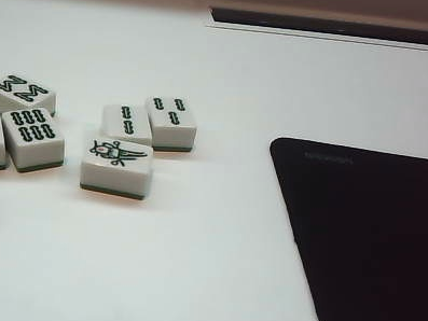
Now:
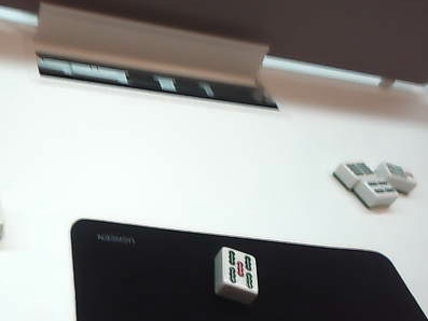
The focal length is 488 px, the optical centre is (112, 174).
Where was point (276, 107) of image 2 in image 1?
out of view
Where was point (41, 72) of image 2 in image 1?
[215, 20]
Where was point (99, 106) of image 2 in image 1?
[282, 45]
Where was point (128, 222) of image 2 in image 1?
[338, 145]
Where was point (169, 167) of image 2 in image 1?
[379, 99]
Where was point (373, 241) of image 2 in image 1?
out of view
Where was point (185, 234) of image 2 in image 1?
[416, 159]
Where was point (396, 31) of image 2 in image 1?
out of view
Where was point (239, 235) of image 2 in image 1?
out of view
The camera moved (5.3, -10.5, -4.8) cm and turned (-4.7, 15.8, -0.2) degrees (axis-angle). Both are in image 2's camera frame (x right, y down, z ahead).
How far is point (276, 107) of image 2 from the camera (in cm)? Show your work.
In image 1: out of view, so can't triangulate
Depth by eye: about 76.0 cm
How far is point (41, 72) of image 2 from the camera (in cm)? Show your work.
In image 1: (215, 20)
Lens distortion: small
Corrected for the turn = (215, 20) rotated by (4.7, -15.8, 0.2) degrees = (80, -22)
Shift in y = -22 - 72 = -94 px
Pixels from centre = -22 - 174 = -196 px
Depth = (focal length * move down - pixels from centre * move ahead) / shift = (488 * (-10.5) - (-196) * (-4.8)) / (-94) = (-5124 - 940.8) / (-94) = -6064.8 / (-94) = 64.5 cm
